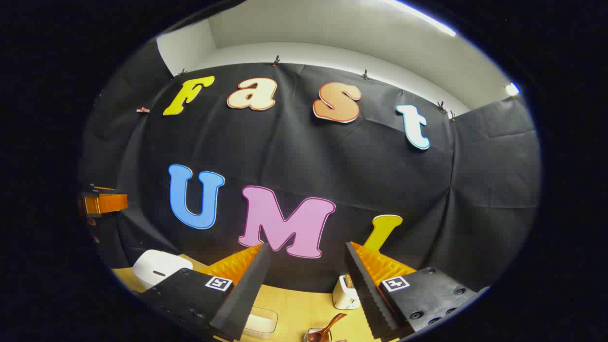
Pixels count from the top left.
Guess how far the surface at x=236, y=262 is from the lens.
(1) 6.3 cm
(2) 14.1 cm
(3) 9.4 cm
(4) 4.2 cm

(3)

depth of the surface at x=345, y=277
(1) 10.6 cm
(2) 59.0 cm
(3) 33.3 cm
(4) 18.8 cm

(2)

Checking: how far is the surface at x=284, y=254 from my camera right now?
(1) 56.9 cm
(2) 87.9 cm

(1)

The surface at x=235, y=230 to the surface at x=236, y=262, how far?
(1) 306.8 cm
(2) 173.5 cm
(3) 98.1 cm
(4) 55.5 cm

(4)

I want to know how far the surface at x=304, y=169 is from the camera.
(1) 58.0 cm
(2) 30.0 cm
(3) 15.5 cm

(1)

